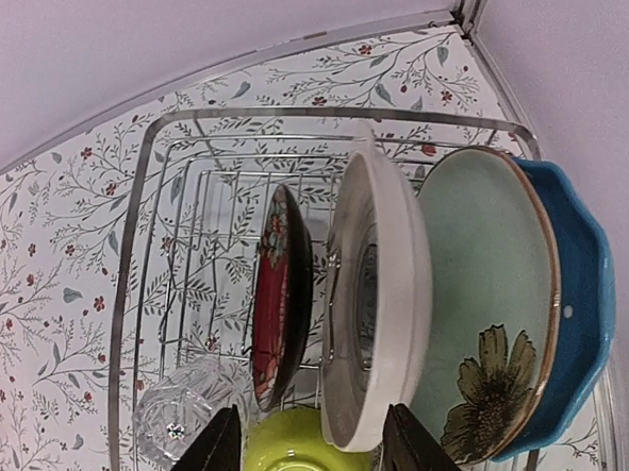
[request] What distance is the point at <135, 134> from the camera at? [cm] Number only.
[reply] 38.9
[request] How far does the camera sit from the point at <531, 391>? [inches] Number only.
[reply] 4.8
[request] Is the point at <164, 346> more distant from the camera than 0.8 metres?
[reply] No.
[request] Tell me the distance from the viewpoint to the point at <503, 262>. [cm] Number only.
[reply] 17.1
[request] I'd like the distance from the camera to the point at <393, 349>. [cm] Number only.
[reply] 13.4
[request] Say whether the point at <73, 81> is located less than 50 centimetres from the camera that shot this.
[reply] Yes.
